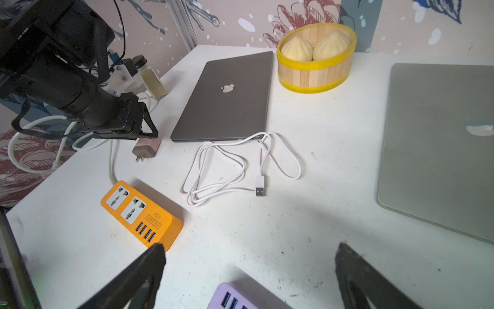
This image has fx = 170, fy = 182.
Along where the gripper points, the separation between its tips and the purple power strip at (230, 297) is 40 mm.
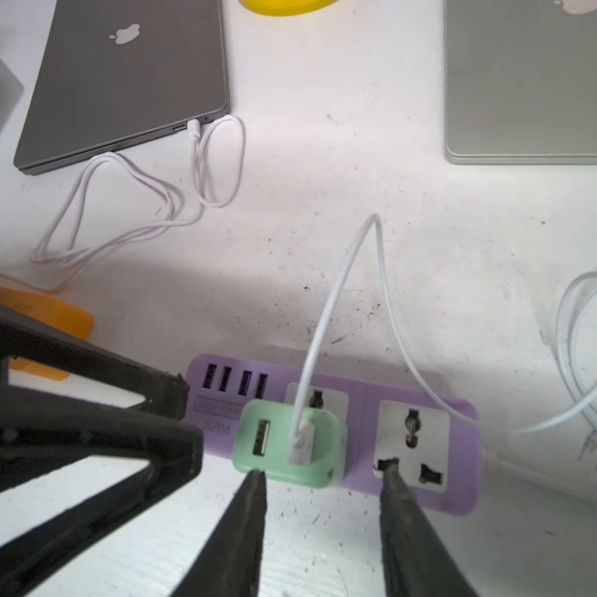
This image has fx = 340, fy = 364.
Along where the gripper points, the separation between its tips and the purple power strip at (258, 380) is 84 mm.
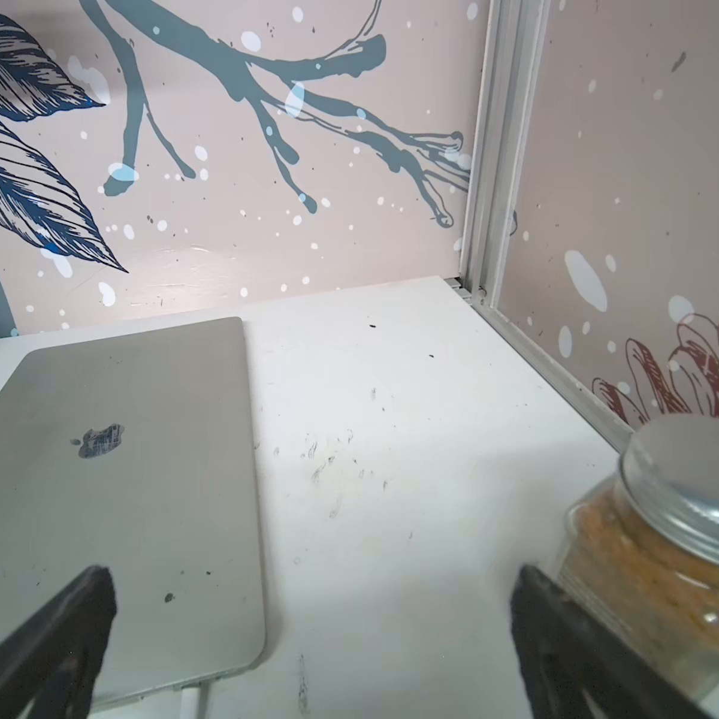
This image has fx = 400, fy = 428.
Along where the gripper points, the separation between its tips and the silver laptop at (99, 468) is 148 mm.
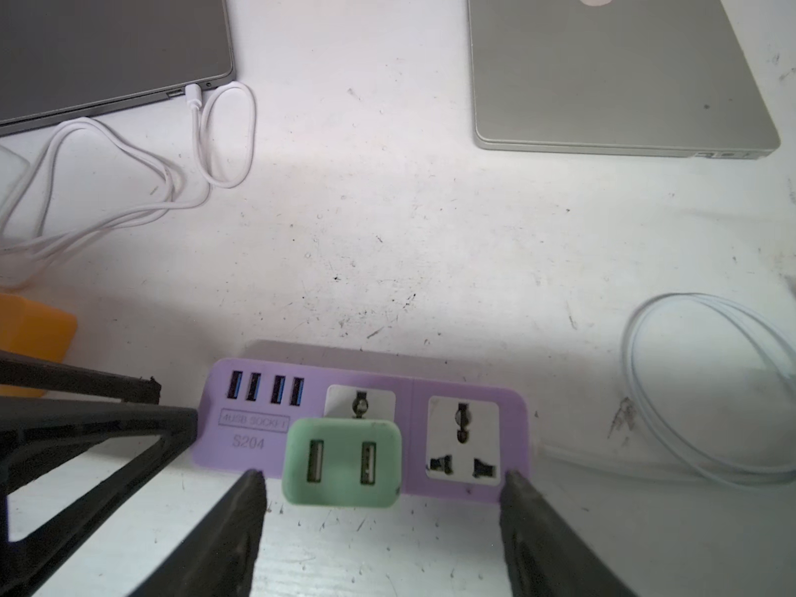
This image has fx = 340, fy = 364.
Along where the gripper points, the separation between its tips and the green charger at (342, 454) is 19 mm.
